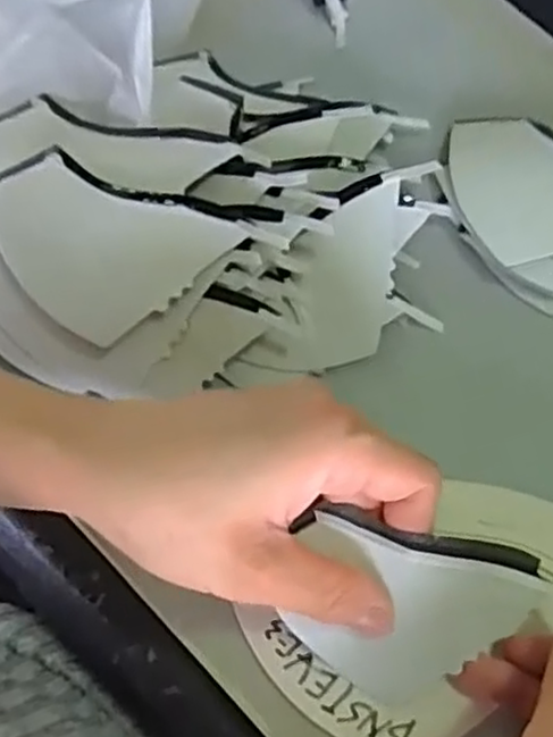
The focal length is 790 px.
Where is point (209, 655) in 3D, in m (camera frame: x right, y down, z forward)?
(-0.024, 0.107, 0.288)

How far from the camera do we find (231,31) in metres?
0.383

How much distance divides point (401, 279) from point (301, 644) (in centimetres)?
14.6

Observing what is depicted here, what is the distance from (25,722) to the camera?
29.2 cm

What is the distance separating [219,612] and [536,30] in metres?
0.282

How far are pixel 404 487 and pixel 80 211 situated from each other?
157mm

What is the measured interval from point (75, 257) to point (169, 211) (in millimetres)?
39

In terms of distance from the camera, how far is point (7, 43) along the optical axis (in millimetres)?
330

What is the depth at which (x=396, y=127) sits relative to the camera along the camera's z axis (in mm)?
345

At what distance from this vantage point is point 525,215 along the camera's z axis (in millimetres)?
314

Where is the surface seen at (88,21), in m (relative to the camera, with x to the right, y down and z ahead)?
(-0.066, -0.125, 0.333)

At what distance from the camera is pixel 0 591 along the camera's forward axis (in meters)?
0.408

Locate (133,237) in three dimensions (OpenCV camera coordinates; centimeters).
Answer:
(-4.8, -4.4, 30.7)

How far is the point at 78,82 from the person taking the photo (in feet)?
1.104

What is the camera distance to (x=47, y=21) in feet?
1.079

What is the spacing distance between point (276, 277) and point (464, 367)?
8.2 centimetres

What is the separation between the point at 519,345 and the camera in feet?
1.028
